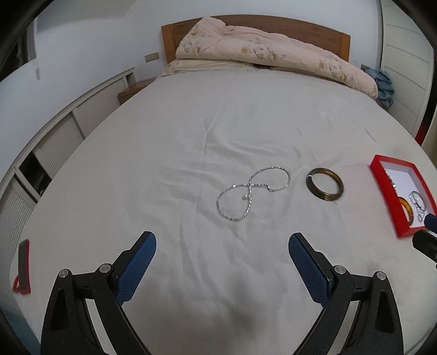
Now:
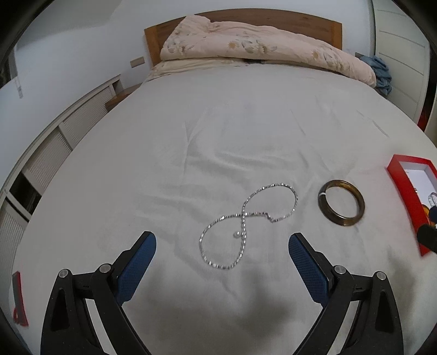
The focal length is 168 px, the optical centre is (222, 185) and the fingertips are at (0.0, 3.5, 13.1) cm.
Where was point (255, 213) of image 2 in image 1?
[258, 184]
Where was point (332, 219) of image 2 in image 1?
[316, 194]
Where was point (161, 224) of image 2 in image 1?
[186, 189]
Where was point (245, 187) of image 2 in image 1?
[252, 167]
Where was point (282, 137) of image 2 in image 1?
[282, 134]
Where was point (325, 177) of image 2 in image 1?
[313, 165]
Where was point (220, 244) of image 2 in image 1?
[232, 203]
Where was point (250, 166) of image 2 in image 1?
[255, 153]
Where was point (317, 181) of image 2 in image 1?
[307, 168]
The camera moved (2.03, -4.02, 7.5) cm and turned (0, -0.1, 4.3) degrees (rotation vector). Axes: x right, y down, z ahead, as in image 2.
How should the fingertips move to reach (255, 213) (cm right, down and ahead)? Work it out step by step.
Same point in image 1: (258, 184)
Lens distortion: small
Without the rotation = (258, 184) rotated by (0, 0.1, -4.3) degrees = (258, 181)
Disparity in y = 181 − 213 = -32 px
Pixels from centre = 181 − 185 = -4 px
Depth = (focal length × move down − pixels from centre × move ahead) / disparity = (168 × (-4.02) − (-4) × 7.5) / (-32) = (-675.36 − (-30)) / (-32) = -645.36 / (-32) = 20.2 cm
Right of the camera = (x − centre x) × depth / focal length = (255 − 222) × 20.2 / 168 = 4.0 cm
Down from the camera = (y − centre y) × depth / focal length = (213 − 185) × 20.2 / 168 = 3.4 cm
Offset = (right, down, depth) − fingertips = (4.0, 3.4, 20.2) − (0.0, 3.5, 13.1) = (4.0, -0.1, 7.1) cm
Would closing now pinch that exact spot? no
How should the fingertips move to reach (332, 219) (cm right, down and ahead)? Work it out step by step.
Same point in image 1: (316, 194)
Lens distortion: too large to triangulate
Depth ≈ 17.9 cm
Right of the camera ≈ 14.1 cm
Down from the camera ≈ 4.4 cm
Offset = (right, down, depth) − fingertips = (14.1, 4.4, 17.9) − (0.0, 3.5, 13.1) = (14.1, 0.9, 4.8) cm
Would closing now pinch that exact spot? no
